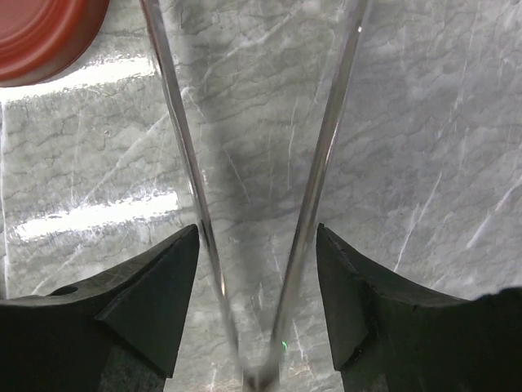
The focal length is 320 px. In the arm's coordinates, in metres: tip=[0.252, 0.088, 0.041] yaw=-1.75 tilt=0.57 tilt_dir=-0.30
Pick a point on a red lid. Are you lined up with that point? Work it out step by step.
Red lid: pixel (46, 34)
Spot straight below the gripper: (253, 207)
Gap right in the picture ≈ -0.086 m
Gap up in the picture ≈ 0.085 m
Picture right, in the arm's axes = (cos(yaw), sin(yaw)) = (cos(-1.75), sin(-1.75)) = (-0.178, -0.984)
Picture up, in the arm's axes = (-sin(yaw), cos(yaw)) = (0.984, -0.178)
Move = gap right × picture right + gap up × picture up = -0.086 × (-0.178, -0.984) + 0.085 × (0.984, -0.178) = (0.099, 0.069) m
Goal = tip + move = (0.252, 0.088) + (0.099, 0.069) = (0.351, 0.157) m
Length of the move = √(0.099² + 0.069²) = 0.121 m
Lined up (within 0.02 m)? 0.121 ≥ 0.02, so no
